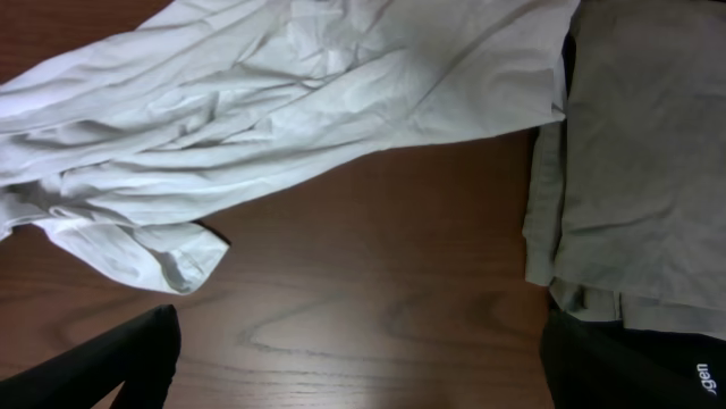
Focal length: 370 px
If I'm looking through this camera, how far away is the point at (554, 365)? Report lengths in meters. Leave out the unit.

0.088

From the camera, how far is the point at (199, 251)? Report lengths in meters. Leave out the unit.

0.360

What's the camera's distance to the point at (477, 312)? Report lengths in meters. Leave out the unit.

0.363

I'm wondering how far the point at (492, 207) is from the point at (415, 72). Report lengths in meters. Leave out the unit.

0.154

What's the distance from my viewpoint to the point at (19, 252)? Report lengths in meters. Leave out the unit.

0.368

